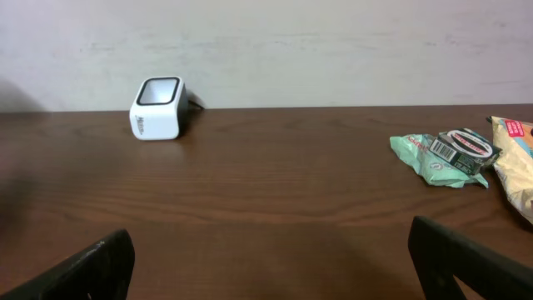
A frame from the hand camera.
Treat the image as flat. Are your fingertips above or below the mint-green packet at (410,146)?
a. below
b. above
a
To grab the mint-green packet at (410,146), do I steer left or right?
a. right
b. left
a
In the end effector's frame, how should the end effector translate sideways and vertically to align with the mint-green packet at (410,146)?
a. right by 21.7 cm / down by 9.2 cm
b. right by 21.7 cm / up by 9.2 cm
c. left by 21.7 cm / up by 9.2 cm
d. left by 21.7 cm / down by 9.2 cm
a
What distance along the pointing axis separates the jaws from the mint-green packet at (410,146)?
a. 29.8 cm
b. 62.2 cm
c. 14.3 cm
a
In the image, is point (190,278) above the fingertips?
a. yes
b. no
b
